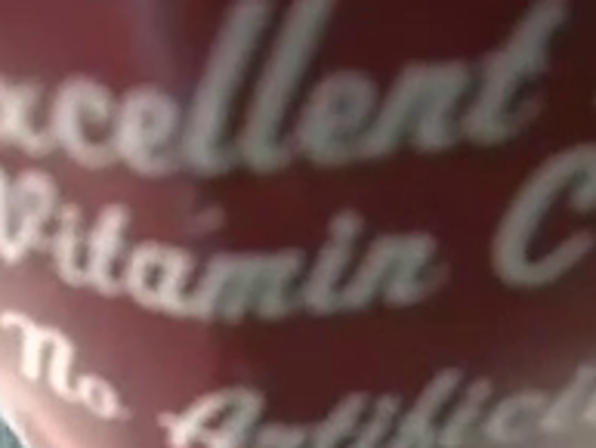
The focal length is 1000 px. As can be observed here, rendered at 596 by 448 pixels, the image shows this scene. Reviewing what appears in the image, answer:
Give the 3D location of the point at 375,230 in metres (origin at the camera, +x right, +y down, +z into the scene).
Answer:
(0.003, 0.000, 0.042)

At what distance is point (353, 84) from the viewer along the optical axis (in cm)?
3.9

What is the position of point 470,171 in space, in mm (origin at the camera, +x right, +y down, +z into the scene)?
(7, -2, 40)

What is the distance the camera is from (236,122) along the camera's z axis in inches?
1.58

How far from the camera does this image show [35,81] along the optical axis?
1.62 inches

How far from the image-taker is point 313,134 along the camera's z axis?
4.0 cm

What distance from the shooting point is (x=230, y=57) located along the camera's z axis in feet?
0.128

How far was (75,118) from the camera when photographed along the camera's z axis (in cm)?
4.1

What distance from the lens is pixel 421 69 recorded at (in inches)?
1.53

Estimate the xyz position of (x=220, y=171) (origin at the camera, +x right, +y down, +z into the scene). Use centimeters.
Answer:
(-0.3, -0.2, 4.1)

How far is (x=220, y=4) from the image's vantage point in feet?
0.126

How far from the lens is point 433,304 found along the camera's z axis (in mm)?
44
